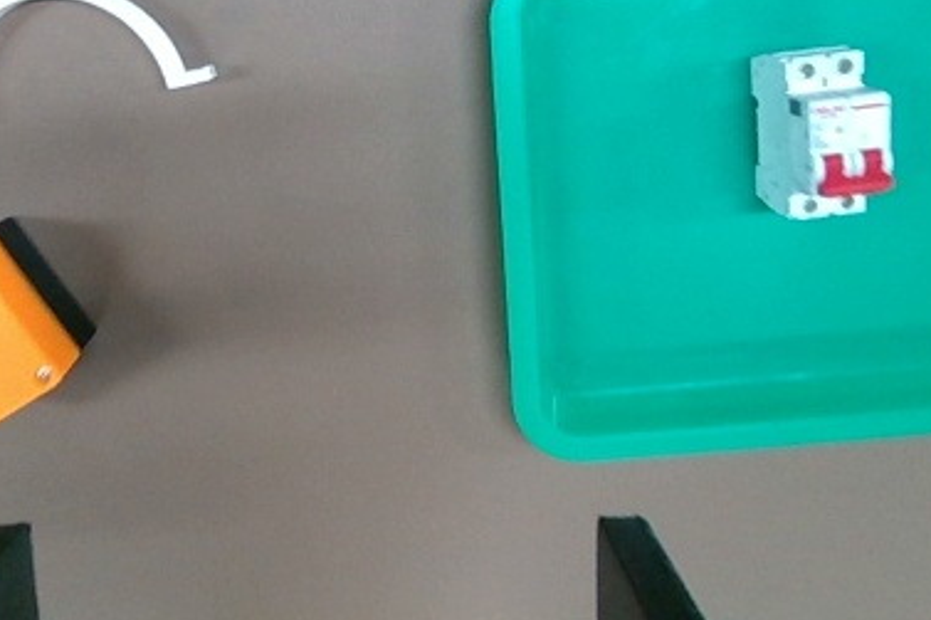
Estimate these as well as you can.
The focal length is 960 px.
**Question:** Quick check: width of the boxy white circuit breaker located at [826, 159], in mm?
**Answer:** The boxy white circuit breaker located at [826, 159]: about 60 millimetres.

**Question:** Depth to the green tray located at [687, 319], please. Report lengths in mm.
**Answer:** Approximately 505 millimetres.

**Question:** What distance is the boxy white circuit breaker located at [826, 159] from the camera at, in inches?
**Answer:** The boxy white circuit breaker located at [826, 159] sits about 16.5 inches away.

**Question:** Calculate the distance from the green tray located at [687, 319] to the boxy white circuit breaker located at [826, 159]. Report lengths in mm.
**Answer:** Around 124 millimetres, point to point.

